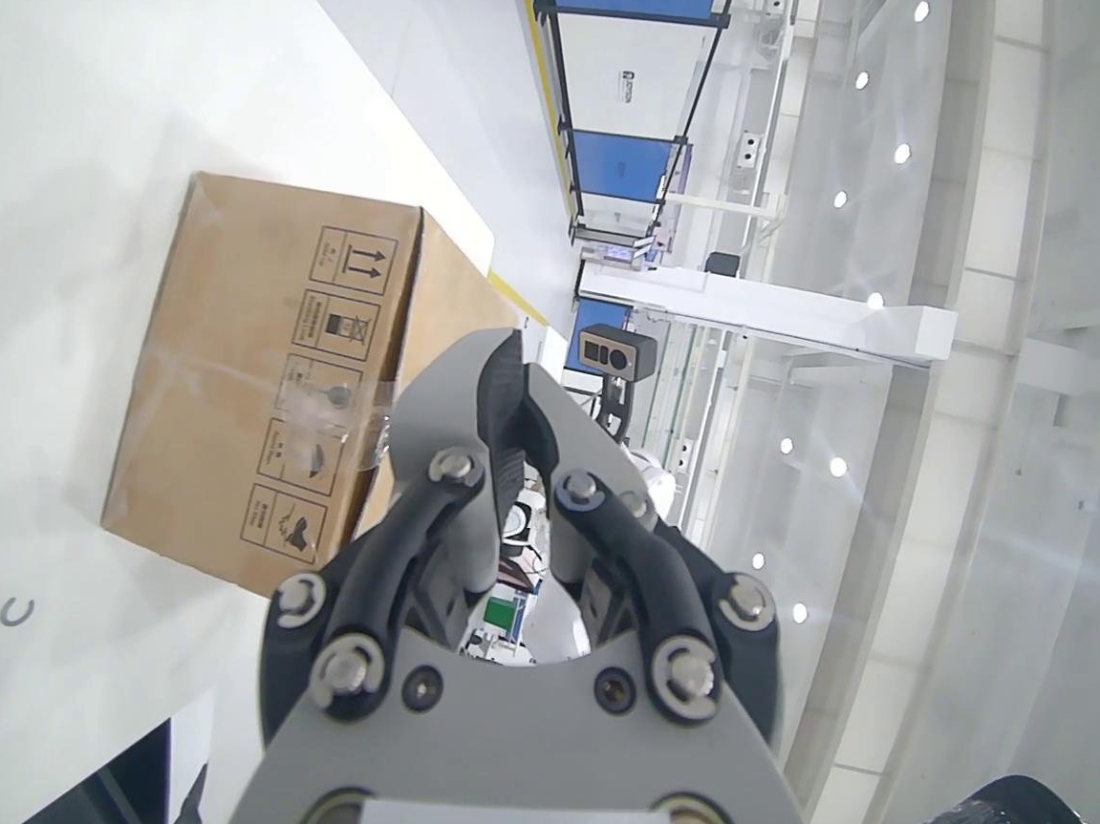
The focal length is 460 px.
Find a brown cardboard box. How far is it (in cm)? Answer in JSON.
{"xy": [292, 313], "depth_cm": 24.7}
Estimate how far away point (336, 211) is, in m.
0.249
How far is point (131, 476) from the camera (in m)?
0.263
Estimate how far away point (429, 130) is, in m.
1.949
